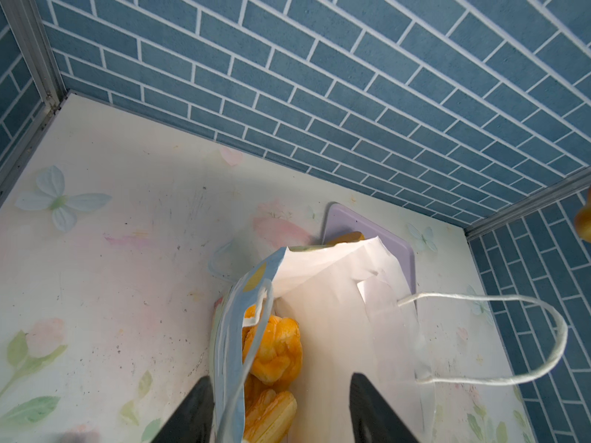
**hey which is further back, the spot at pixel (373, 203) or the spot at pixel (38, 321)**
spot at pixel (373, 203)

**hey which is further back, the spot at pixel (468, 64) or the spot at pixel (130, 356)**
spot at pixel (468, 64)

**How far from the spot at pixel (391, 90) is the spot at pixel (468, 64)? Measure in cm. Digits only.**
12.5

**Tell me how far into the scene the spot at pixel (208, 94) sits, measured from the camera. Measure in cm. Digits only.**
50.3

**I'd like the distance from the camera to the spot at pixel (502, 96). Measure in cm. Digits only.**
52.9

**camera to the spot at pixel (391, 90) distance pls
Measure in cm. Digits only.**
51.1

